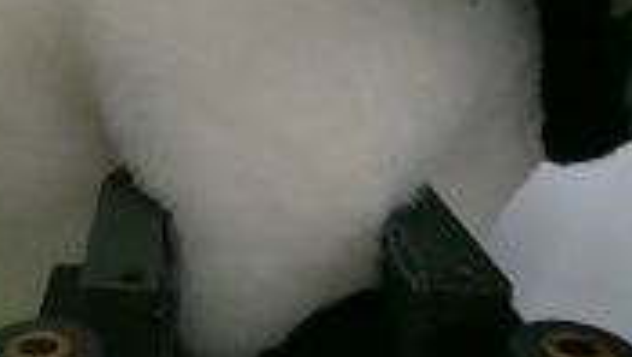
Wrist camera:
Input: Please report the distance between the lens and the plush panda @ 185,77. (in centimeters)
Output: approx. 10 cm
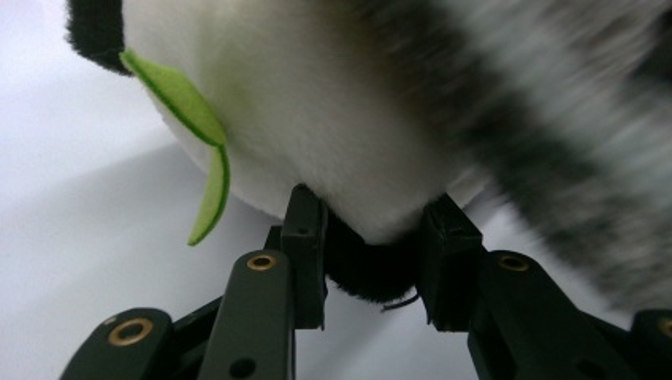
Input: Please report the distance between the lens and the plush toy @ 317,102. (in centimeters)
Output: approx. 8 cm
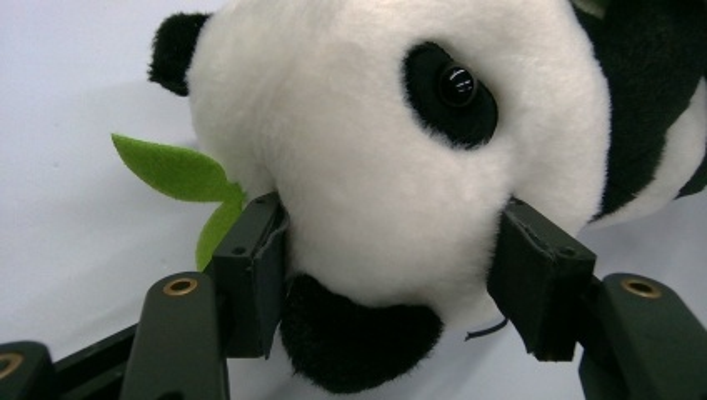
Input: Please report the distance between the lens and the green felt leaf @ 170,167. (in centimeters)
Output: approx. 10 cm
